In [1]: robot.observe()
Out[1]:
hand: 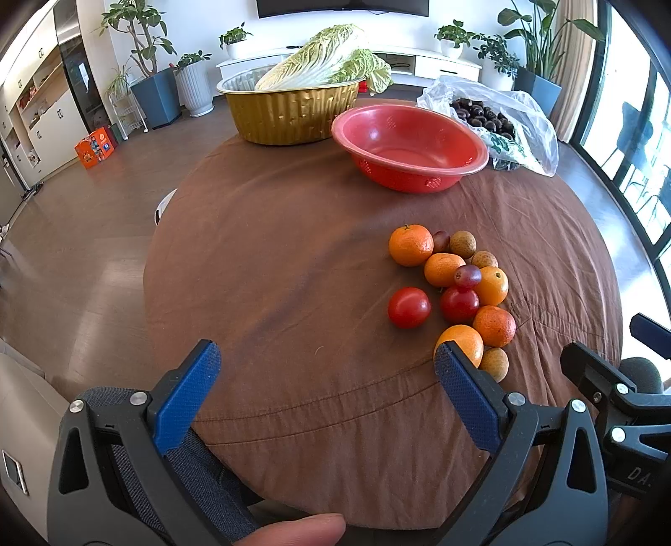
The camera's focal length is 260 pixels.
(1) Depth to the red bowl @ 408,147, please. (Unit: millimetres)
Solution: approx. 345 mm
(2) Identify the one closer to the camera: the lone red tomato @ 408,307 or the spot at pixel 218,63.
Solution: the lone red tomato @ 408,307
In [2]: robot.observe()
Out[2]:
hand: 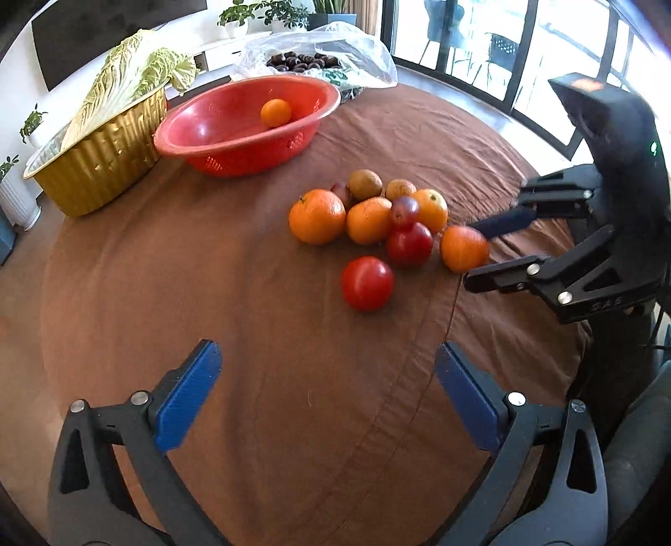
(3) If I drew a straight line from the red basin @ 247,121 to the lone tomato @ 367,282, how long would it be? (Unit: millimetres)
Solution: approx. 275 mm
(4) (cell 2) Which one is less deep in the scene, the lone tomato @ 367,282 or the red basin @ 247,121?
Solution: the lone tomato
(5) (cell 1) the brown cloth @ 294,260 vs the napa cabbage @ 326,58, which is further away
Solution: the napa cabbage
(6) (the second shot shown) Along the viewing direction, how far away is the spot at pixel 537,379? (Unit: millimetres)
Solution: approx. 126 mm
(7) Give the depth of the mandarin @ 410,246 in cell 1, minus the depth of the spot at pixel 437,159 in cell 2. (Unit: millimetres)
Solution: -44 mm
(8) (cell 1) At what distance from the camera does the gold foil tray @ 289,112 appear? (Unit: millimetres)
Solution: approx. 310 mm
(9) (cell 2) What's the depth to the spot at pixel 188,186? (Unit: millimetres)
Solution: approx. 229 mm
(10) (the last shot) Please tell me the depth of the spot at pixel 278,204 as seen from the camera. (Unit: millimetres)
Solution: approx. 210 mm
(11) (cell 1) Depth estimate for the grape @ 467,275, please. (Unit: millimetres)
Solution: approx. 173 mm
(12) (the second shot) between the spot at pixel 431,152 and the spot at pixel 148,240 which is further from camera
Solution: the spot at pixel 431,152
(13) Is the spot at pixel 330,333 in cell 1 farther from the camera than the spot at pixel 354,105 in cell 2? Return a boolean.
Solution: false
